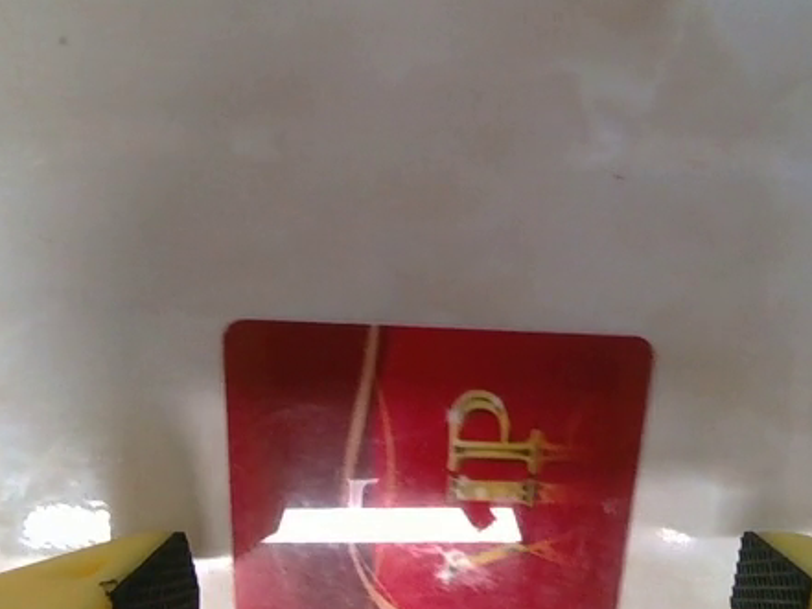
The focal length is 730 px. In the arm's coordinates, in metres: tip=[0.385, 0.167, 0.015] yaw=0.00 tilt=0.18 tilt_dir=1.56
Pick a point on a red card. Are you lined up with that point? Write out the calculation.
Red card: at (428, 435)
Where the gripper would land: (468, 537)
Error right in the image ≈ -0.005 m
Error up in the image ≈ 0.016 m
Image right, in the arm's axes = (cos(yaw), sin(yaw)) = (cos(0.00), sin(0.00)) = (1.000, 0.000)
Image up, in the arm's axes = (-sin(yaw), cos(yaw)) = (0.000, 1.000)
Move = error right × image right + error up × image up = -0.005 × (1.000, 0.000) + 0.016 × (0.000, 1.000) = (-0.005, 0.016) m
Target = tip + move = (0.385, 0.167) + (-0.005, 0.016) = (0.380, 0.183) m
Length of the move = √((-0.005)² + 0.016²) = 0.017 m
Lined up (within 0.02 m)? 0.017 < 0.02, so yes
